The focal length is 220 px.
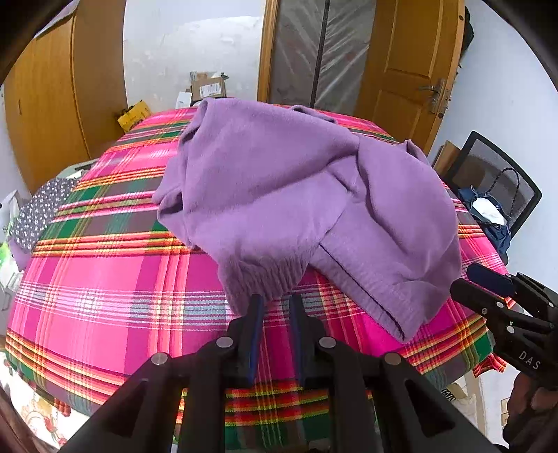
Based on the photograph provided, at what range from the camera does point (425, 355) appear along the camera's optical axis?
0.418 feet

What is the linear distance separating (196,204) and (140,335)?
109 millimetres

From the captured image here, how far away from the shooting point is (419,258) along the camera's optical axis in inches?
7.01

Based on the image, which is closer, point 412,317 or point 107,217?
point 412,317

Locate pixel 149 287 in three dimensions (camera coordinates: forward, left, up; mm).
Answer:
(153, 107, -36)

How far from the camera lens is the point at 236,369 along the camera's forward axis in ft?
0.22

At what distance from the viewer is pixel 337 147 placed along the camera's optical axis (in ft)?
0.67

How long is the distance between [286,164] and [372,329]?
0.508 feet

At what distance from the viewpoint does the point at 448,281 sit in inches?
6.35

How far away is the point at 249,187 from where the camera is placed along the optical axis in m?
0.17

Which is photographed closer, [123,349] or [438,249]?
[123,349]

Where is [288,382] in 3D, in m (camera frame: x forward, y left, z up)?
(0.118, -0.008, -0.089)

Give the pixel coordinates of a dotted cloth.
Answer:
[38,212]

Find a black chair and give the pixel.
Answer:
(495, 181)

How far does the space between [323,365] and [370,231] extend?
0.552 feet

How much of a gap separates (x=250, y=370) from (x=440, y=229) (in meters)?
0.23

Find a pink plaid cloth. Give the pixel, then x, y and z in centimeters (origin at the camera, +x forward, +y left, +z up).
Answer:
(105, 278), at (15.1, 16.1, -3.1)

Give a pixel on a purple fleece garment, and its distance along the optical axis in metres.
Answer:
(300, 194), 0.199 metres

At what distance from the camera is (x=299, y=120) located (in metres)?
0.17

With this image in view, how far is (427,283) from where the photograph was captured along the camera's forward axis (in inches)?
6.34

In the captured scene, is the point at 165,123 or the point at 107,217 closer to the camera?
the point at 107,217
